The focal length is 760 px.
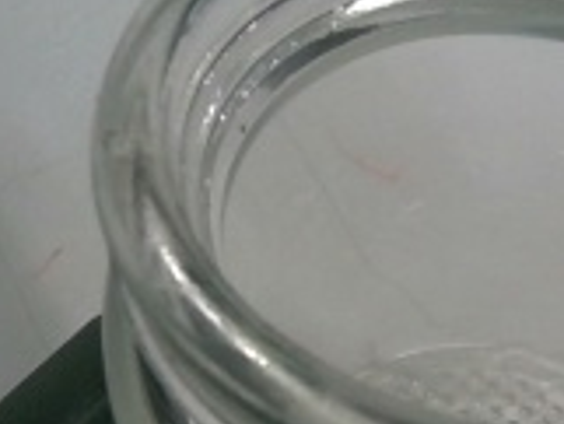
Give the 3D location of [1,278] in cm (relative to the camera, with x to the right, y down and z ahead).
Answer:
(-8.0, 2.0, 23.9)

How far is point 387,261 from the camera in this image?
8.45 inches

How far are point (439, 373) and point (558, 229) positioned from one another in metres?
0.063

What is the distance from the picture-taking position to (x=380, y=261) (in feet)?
0.705

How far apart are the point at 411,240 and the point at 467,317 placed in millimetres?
31

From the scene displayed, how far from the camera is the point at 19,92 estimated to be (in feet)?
0.981

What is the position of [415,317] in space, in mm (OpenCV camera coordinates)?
(36, 28, 200)

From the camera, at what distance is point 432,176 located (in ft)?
0.770

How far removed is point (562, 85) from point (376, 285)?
0.346ft

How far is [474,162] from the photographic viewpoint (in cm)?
23.7

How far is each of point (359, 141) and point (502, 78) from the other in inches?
2.29

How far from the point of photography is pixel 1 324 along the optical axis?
0.748ft

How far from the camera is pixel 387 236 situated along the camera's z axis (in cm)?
22.1

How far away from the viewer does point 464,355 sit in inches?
7.47

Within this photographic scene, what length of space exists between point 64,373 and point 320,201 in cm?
15.8

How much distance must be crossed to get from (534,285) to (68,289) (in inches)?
5.23

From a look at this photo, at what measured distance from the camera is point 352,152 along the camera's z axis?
9.62 inches

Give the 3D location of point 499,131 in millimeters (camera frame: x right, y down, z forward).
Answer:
(71, -27, 244)

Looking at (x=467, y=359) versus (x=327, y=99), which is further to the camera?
(x=327, y=99)
